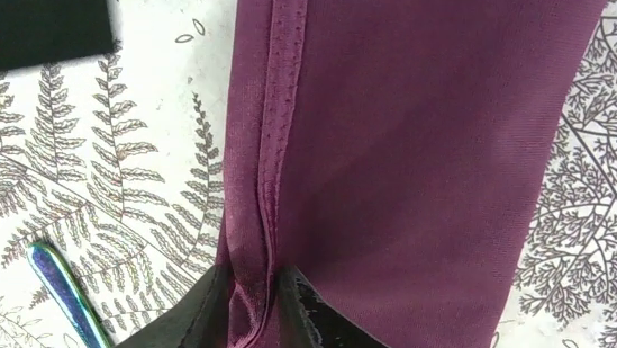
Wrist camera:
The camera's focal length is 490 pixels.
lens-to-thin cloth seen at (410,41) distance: 12.5cm
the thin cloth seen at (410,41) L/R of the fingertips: right
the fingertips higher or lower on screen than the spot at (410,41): lower
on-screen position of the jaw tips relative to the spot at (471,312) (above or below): above
